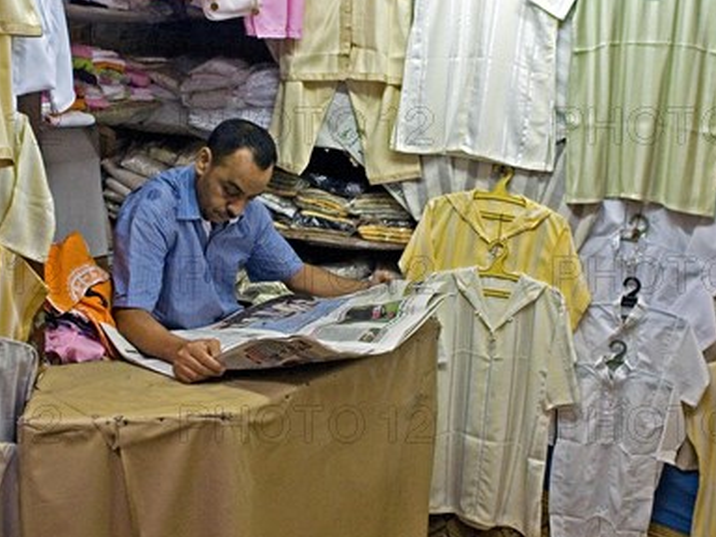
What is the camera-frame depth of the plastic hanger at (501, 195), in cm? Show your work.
Opposite edges: (470, 199), (527, 199)
True span parallel to the image plane ≈ 17.9 cm
Span in the image = 527 - 470 = 57 px
Focal length ≈ 870 px
Depth = focal length · true span / span in the image = 870 · 17.9 / 57 = 273.2 cm
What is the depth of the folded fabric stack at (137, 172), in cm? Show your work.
Opposite edges: (105, 208), (199, 143)
True span parallel to the image plane ≈ 38.0 cm
Span in the image = √((199 - 105)² + (208 - 143)²) = 114 px
Depth = focal length · true span / span in the image = 870 · 38.0 / 114 = 290.0 cm
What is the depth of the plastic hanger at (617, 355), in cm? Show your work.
Opposite edges: (618, 339), (613, 371)
True span parallel to the image plane ≈ 10.3 cm
Span in the image = √((618 - 613)² + (371 - 339)²) = 32 px
Depth = focal length · true span / span in the image = 870 · 10.3 / 32 = 280.0 cm
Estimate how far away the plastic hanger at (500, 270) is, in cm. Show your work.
Opposite edges: (494, 244), (504, 298)
True span parallel to the image plane ≈ 17.4 cm
Span in the image = √((504 - 494)² + (298 - 244)²) = 55 px
Depth = focal length · true span / span in the image = 870 · 17.4 / 55 = 275.2 cm
